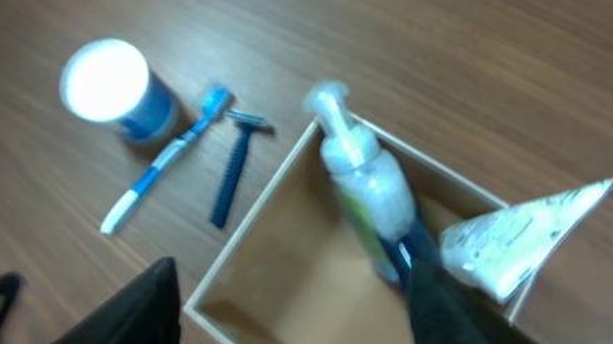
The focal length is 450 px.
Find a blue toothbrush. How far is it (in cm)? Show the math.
Pixel: (217, 102)
Endpoints: (106, 234), (226, 89)
Span in the image = sqrt((226 - 106)^2 + (234 - 89)^2) = 188 px
Actual span ≈ 18.4 cm
Depth = focal length * actual span / span in the image = 450 * 18.4 / 188 = 44.0 cm
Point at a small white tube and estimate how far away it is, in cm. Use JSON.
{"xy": [497, 247], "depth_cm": 24.9}
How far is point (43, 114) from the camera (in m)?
0.492
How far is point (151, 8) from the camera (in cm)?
52.0
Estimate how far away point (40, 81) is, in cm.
50.6
